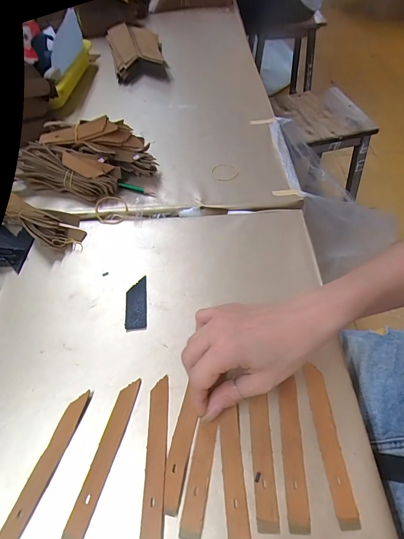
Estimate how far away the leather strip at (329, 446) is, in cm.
27.5
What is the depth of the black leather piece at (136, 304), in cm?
36.0
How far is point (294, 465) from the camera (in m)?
0.26
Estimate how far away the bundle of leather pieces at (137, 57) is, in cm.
75.0
